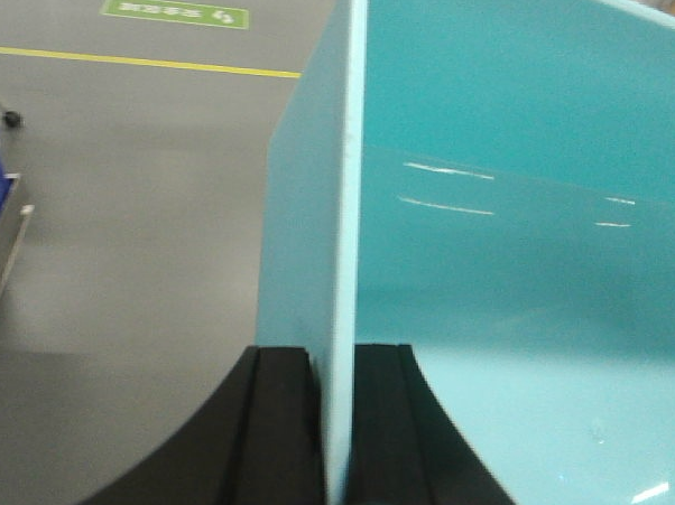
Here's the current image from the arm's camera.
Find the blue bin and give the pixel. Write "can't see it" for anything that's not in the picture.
(510,259)

